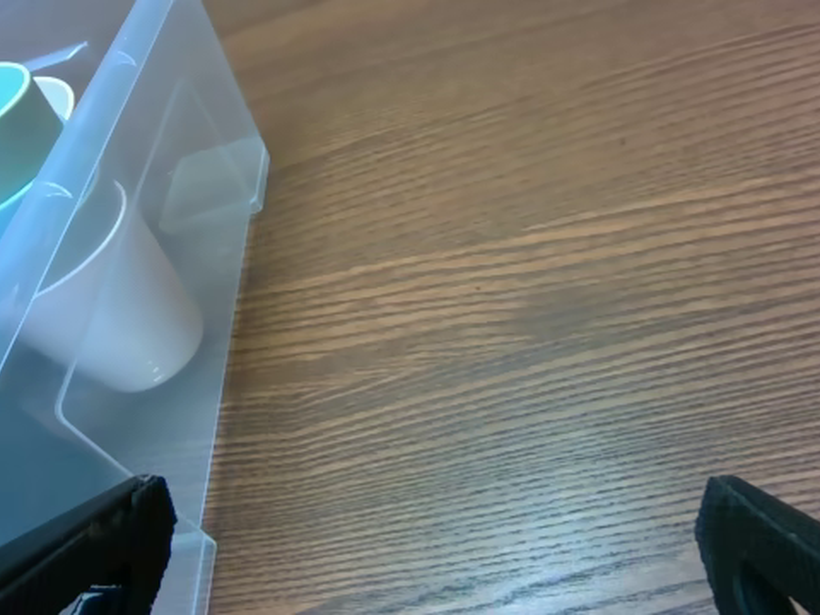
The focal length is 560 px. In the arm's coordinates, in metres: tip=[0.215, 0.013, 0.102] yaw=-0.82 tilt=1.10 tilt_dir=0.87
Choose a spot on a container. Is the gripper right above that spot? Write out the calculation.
Container: pixel (16, 438)
Where the gripper would land: (505, 613)
Offset right in the picture ≈ -0.108 m
Offset up in the picture ≈ 0.027 m
Picture right, in the arm's axes = (cos(yaw), sin(yaw)) = (cos(-0.82), sin(-0.82)) = (0.682, -0.731)
Picture up, in the arm's axes = (-sin(yaw), cos(yaw)) = (0.731, 0.682)
Move = offset right × picture right + offset up × picture up = -0.108 × (0.682, -0.731) + 0.027 × (0.731, 0.682) = (-0.054, 0.097) m
Target = tip + move = (0.215, 0.013) + (-0.054, 0.097) = (0.161, 0.110) m
Length of the move = √((-0.054)² + 0.097²) = 0.111 m
Lined up (within 0.02 m)? 0.111 ≥ 0.02, so no
